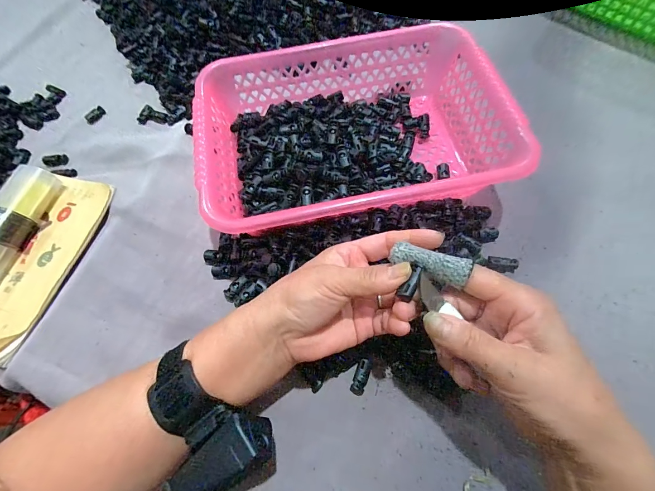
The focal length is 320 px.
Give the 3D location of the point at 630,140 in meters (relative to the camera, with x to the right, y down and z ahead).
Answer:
(0.350, -0.121, 0.368)

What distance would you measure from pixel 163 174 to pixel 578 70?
556 millimetres

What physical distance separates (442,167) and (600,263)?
181 mm

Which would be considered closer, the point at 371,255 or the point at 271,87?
the point at 371,255

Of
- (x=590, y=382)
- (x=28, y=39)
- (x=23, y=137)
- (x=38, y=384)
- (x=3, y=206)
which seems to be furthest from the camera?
(x=28, y=39)

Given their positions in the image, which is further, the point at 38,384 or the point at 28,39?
the point at 28,39

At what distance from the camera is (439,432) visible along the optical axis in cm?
26.4

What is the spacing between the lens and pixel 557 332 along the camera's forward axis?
0.18m

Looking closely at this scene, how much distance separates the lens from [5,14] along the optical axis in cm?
56.0

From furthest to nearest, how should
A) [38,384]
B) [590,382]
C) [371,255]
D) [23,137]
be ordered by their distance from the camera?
1. [23,137]
2. [38,384]
3. [371,255]
4. [590,382]

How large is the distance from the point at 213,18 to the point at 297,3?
0.12 metres

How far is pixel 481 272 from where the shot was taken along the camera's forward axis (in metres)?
0.21

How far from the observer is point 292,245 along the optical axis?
31.1cm

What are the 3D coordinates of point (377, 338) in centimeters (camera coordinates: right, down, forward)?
(4.5, 8.5, 29.0)

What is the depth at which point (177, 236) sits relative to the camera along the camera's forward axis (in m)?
0.35

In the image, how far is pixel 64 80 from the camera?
0.50m

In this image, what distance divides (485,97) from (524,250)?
16.3cm

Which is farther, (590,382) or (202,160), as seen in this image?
(202,160)

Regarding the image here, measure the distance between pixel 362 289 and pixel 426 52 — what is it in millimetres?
320

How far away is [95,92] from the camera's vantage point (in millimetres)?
481

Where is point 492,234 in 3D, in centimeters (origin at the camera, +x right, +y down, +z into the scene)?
(16.8, -1.2, 32.6)

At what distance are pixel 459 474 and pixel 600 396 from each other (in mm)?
136

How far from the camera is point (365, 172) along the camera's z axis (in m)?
0.33
